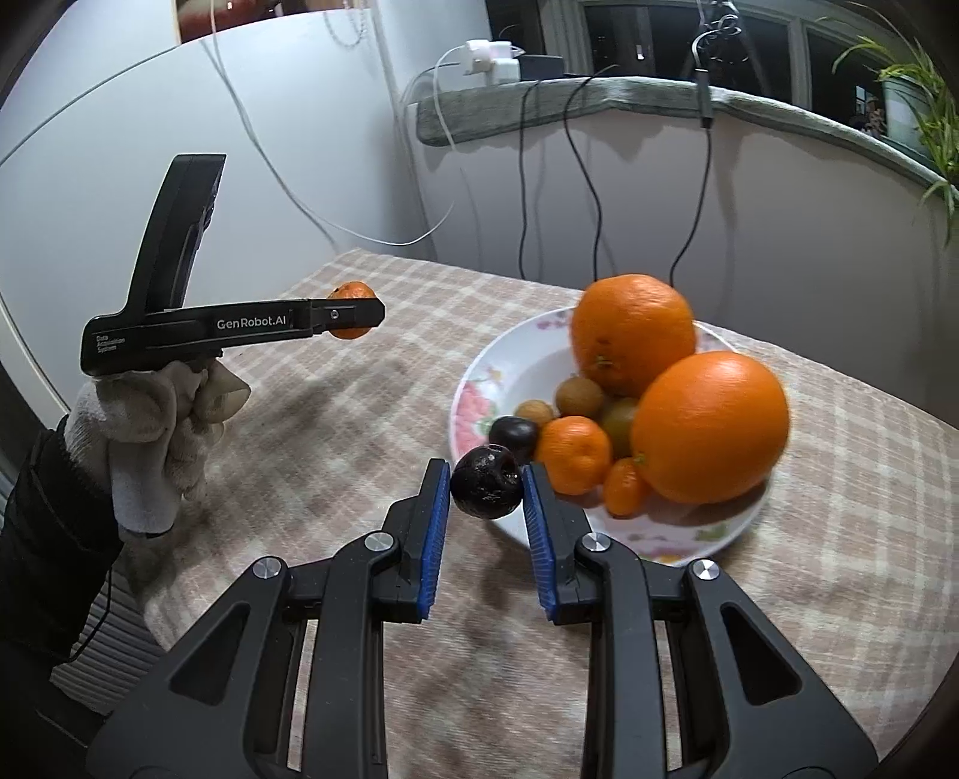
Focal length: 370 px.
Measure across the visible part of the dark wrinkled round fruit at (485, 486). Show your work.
Physical size ~ 2.5 cm
Edge pixels: (478, 447), (492, 519)
Apparent size = sqrt((492 - 478)**2 + (519 - 447)**2) = 73 px
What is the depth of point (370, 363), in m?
0.292
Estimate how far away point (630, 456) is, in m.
0.173
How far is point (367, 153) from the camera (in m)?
0.471
